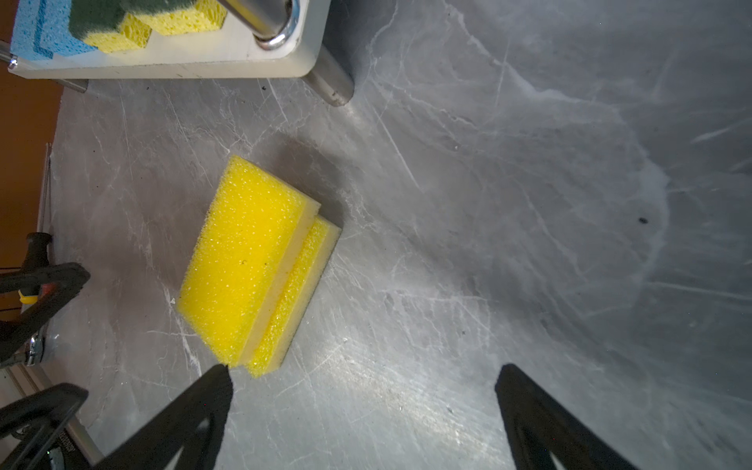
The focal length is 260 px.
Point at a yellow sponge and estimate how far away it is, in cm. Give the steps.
Location: (259, 217)
Edges: (204, 342), (277, 179)
Span in pixels = sqrt((277 - 204)^2 + (342 - 179)^2) = 179 px
True span: about 11.4 cm
Distance = focal length * true span / span in pixels = 260 * 11.4 / 179 = 16.6 cm
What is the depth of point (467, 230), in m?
0.153
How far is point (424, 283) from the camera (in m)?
0.161
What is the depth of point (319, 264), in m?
0.182
